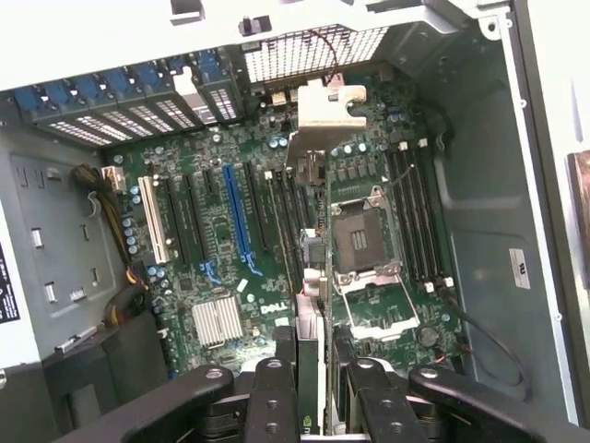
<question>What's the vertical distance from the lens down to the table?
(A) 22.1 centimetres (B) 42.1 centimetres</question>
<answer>(A)</answer>
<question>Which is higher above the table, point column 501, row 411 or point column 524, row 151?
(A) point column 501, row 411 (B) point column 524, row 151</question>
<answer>(A)</answer>
